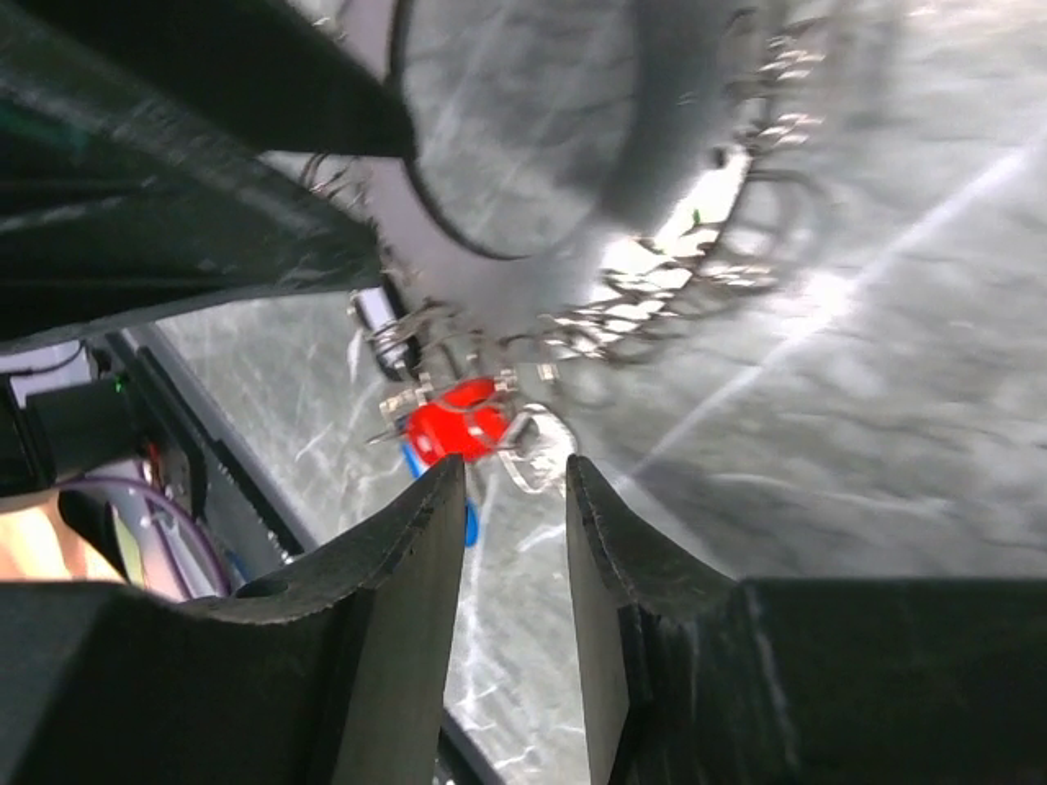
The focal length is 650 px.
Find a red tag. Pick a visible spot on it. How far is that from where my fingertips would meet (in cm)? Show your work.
Where the fingertips would meet: at (512, 469), depth ≈ 14.9 cm
Red tag: at (437, 432), depth ≈ 20.5 cm
Ahead = object depth - fingertip depth = 20.5 - 14.9 = 5.6 cm
Right of the fingertips ≈ -2.6 cm
Down from the fingertips ≈ -0.5 cm
Distance = sqrt(ahead^2 + right^2 + down^2) = sqrt(5.6^2 + (-2.6)^2 + (-0.5)^2) = 6.2 cm
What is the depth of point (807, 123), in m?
0.111
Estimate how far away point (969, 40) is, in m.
0.093
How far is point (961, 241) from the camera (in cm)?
10.0
